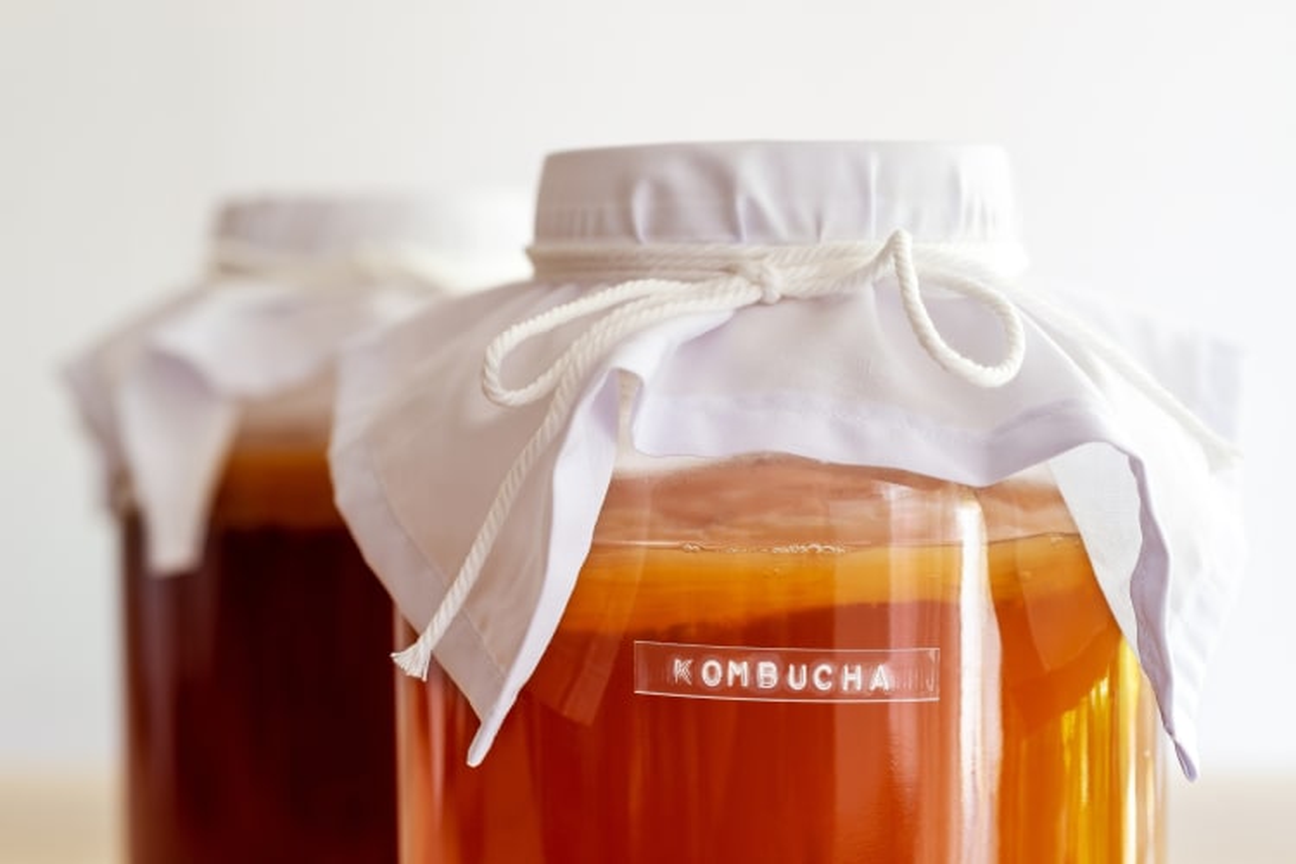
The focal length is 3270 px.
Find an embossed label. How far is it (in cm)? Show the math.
Position in the image: (787, 673)
Edge pixels: (635, 669), (939, 676)
Size in the image = sqrt((939 - 635)^2 + (676 - 669)^2) = 304 px
Real size ≈ 5.1 cm
Depth = focal length * real size / size in the image = 3270 * 5.1 / 304 = 54.9 cm
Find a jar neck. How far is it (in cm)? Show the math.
Position in the image: (778, 194)
Edge pixels: (540, 197), (1010, 194)
Size in the image = sqrt((1010 - 540)^2 + (197 - 194)^2) = 470 px
Real size ≈ 8.1 cm
Depth = focal length * real size / size in the image = 3270 * 8.1 / 470 = 56.4 cm
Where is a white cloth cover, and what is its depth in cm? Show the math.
Position in the image: (780, 400)
Edge pixels: (344, 400), (1229, 406)
Size in the image = sqrt((1229 - 344)^2 + (406 - 400)^2) = 885 px
Real size ≈ 15.1 cm
Depth = focal length * real size / size in the image = 3270 * 15.1 / 885 = 55.8 cm
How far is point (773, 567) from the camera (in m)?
0.545
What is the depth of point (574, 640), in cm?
55.4
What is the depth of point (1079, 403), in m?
0.527
